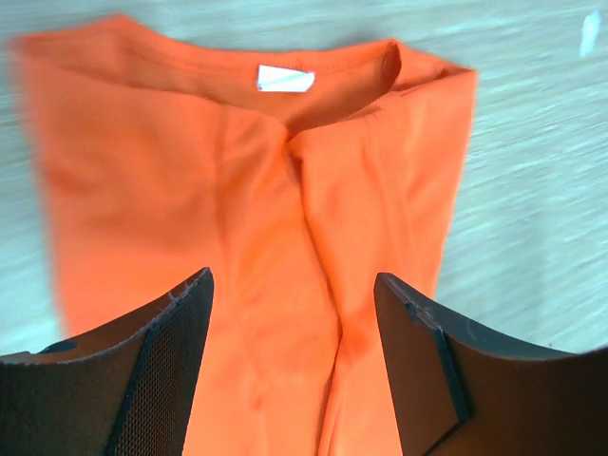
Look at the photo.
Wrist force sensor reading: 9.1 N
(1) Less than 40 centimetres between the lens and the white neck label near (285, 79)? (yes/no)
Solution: Yes.
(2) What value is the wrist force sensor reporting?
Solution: The wrist force sensor is reporting 9.1 N.
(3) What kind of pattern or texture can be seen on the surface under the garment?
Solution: It has faint, blurry streaks that look like wood grain.
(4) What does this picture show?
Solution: It shows an orange garment laid out on a pale surface, with two dark gripper fingers in front of it.
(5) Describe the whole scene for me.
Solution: An orange garment, which looks like a shirt or jacket, lies on a pale grey-green surface with a faint grain. It has a small white label at the neck and a fold running down its front. Two dark gripper fingers reach in from the bottom left and bottom right corners.
